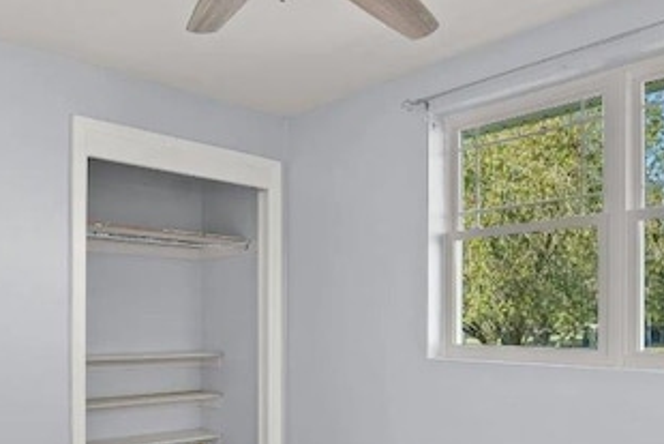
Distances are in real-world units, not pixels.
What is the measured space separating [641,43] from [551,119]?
21.3 inches

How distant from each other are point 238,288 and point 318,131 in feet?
4.35

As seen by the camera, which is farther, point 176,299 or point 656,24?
point 176,299

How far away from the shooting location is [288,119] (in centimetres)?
475

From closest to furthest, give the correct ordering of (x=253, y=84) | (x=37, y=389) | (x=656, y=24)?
(x=656, y=24)
(x=37, y=389)
(x=253, y=84)

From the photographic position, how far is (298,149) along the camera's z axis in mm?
4645

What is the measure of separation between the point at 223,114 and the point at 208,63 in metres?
0.65

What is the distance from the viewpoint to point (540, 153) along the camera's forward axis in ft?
11.2

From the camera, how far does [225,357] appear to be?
5108 millimetres

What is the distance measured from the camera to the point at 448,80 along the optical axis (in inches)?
147

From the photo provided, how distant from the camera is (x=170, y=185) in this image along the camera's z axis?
17.9 ft

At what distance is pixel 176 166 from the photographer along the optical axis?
4.15 meters

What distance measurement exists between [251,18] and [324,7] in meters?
0.35

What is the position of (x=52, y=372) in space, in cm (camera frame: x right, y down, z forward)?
(-144, 78, 350)

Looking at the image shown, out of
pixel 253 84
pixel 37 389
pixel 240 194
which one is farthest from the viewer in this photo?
pixel 240 194

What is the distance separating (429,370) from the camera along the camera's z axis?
11.8ft

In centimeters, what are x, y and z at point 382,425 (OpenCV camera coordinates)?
(29, 116, 382)

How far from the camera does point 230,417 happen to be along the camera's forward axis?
5001mm

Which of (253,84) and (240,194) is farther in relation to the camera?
(240,194)

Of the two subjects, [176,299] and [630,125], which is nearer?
[630,125]

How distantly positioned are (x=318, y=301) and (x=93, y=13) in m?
2.04

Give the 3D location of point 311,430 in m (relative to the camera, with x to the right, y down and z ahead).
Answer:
(-0.13, 1.33, 4.27)

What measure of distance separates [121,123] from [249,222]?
137cm
